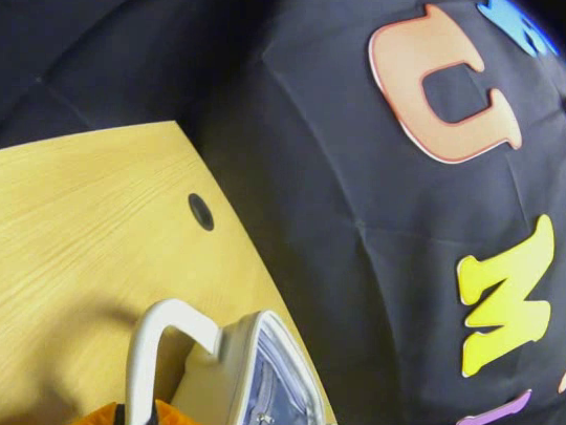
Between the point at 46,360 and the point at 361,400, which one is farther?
the point at 361,400

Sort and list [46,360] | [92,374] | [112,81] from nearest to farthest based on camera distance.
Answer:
[46,360] < [92,374] < [112,81]

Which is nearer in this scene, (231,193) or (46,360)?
(46,360)

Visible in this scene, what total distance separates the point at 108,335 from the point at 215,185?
36.6cm

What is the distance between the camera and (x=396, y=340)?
596 mm

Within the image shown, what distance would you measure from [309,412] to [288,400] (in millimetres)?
49

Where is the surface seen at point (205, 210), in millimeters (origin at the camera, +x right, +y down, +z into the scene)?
(-91, -3, 388)

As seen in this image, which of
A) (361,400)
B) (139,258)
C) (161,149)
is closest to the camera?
(139,258)

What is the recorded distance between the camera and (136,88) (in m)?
0.440

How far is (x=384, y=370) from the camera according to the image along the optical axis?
2.047ft

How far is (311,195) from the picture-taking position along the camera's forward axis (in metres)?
0.509

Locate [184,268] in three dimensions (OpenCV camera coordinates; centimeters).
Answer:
(-8.1, 5.2, 26.3)

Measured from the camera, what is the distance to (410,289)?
0.561m

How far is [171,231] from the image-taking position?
26.9 cm

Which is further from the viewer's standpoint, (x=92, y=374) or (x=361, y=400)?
(x=361, y=400)

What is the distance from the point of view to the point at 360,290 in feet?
1.842

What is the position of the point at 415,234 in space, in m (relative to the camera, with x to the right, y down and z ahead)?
(0.229, 0.030, 0.532)

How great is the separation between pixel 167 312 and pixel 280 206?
0.391 m

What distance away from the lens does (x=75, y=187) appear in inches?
6.58

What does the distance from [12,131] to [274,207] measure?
44.9 cm

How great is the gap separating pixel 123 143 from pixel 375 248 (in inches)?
16.62

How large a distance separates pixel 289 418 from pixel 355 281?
0.345 metres

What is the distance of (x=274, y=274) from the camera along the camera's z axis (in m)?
0.553
